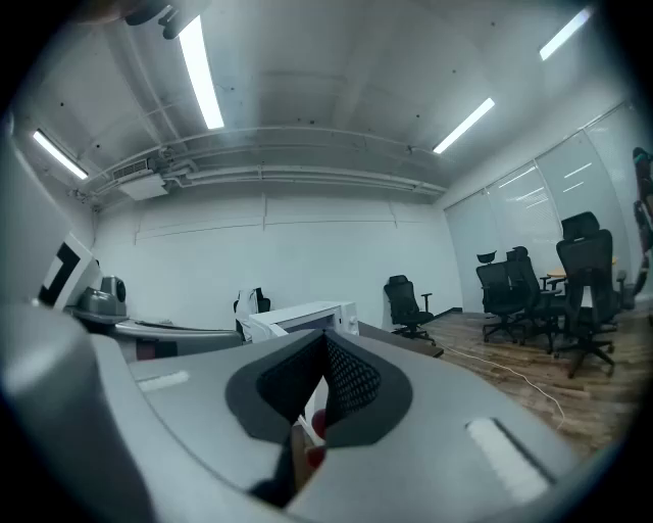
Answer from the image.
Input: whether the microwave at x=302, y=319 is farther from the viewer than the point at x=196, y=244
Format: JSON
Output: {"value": false}
